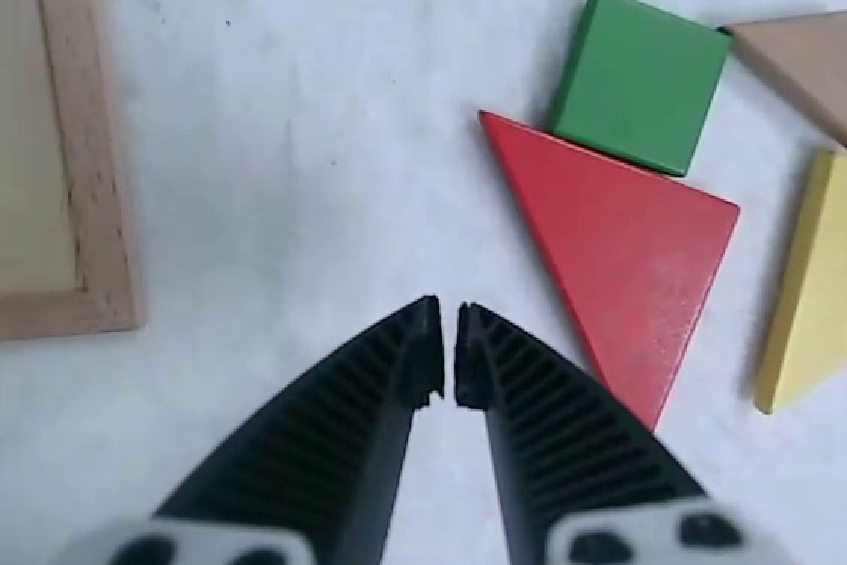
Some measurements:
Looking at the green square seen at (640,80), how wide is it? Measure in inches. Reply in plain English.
For the green square seen at (640,80), the width is 1.4 in.
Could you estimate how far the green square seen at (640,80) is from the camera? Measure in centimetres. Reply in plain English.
The estimated depth of the green square seen at (640,80) from the camera is 16.1 cm.
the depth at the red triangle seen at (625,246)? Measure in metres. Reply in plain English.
The depth of the red triangle seen at (625,246) is 0.165 m.
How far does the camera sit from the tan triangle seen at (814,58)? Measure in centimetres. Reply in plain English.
The camera is separated from the tan triangle seen at (814,58) by 16.7 cm.
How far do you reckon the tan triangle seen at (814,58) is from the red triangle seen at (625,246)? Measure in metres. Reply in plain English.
The direct distance between the tan triangle seen at (814,58) and the red triangle seen at (625,246) works out to 0.065 m.
